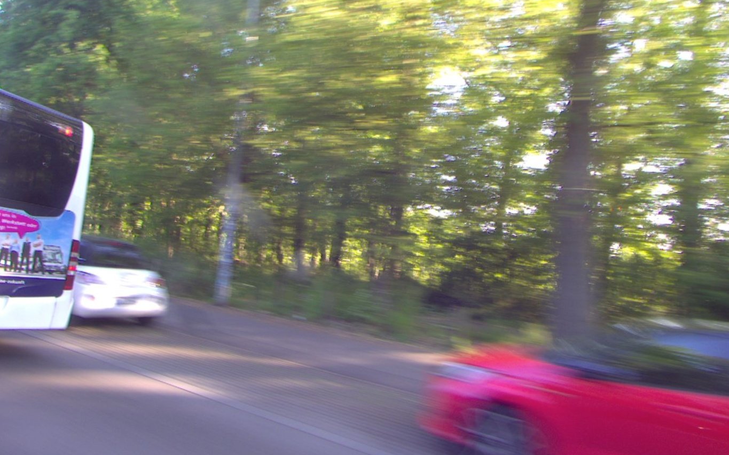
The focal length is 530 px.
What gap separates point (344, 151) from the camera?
1087 centimetres

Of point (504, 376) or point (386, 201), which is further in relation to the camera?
point (386, 201)

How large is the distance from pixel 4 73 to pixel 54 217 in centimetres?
143

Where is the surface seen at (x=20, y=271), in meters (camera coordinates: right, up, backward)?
(-3.39, -0.42, -5.16)

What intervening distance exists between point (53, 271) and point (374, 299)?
7156 millimetres

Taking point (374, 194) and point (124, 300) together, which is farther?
point (374, 194)

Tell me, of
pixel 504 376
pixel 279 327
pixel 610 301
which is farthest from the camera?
pixel 610 301

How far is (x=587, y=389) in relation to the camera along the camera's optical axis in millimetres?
4031

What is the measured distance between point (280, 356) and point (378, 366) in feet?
5.04

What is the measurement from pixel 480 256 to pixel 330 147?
27.5ft

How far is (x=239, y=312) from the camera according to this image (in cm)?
1208

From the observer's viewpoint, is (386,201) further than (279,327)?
Yes

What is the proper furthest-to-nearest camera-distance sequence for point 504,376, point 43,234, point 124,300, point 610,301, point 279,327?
point 610,301, point 279,327, point 124,300, point 43,234, point 504,376

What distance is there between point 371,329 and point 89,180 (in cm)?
643

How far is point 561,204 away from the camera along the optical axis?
360 inches

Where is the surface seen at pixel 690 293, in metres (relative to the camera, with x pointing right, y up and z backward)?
(5.72, -1.13, -9.21)

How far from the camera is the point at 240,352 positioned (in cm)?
817

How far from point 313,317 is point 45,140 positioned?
7113 millimetres

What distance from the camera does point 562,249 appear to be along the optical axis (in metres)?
9.09

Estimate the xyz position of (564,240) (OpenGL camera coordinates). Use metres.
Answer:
(3.44, -0.22, -9.08)

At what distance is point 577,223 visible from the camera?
8979mm

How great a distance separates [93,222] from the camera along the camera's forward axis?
586 cm

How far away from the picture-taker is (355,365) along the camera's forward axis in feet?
26.3
